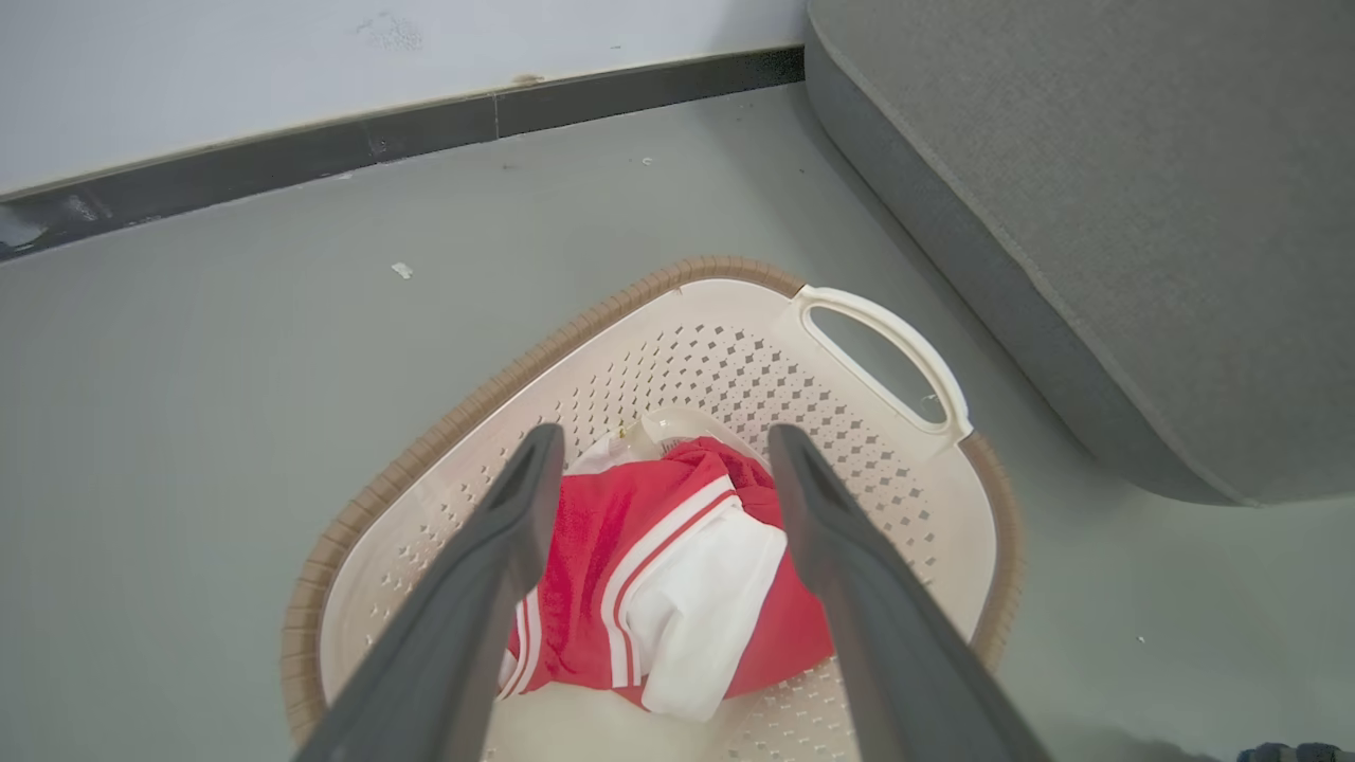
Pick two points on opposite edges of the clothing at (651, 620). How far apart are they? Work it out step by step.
True span ≈ 13.4 cm
Opposite edges: (609, 470), (679, 716)
Span in the image = √((679 − 609)² + (716 − 470)²) = 256 px
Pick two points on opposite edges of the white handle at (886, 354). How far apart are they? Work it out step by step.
True span ≈ 10.5 cm
Opposite edges: (810, 286), (971, 430)
Span in the image = √((971 − 810)² + (430 − 286)²) = 216 px
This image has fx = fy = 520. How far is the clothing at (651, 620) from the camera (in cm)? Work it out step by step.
Depth = focal length × true span ÷ span in the image = 520 × 13.4 ÷ 256 = 27.2 cm
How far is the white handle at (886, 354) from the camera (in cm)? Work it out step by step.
Depth = focal length × true span ÷ span in the image = 520 × 10.5 ÷ 216 = 25.3 cm
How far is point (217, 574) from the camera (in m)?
0.266
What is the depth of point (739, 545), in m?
0.271
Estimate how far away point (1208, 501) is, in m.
0.352
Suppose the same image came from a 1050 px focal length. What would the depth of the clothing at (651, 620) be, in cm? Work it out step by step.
Depth = focal length × true span ÷ span in the image = 1050 × 13.4 ÷ 256 = 55.0 cm
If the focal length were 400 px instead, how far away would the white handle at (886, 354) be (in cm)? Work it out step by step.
Depth = focal length × true span ÷ span in the image = 400 × 10.5 ÷ 216 = 19.4 cm
